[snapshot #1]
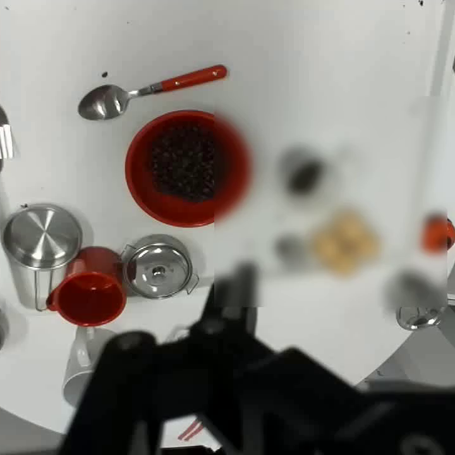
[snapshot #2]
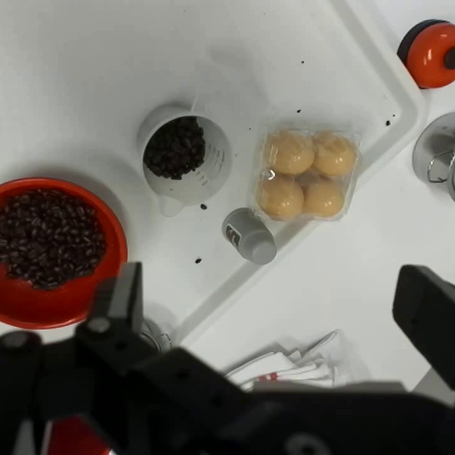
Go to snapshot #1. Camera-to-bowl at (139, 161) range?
I'd say 62.6cm.

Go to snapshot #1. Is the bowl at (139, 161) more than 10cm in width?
Yes

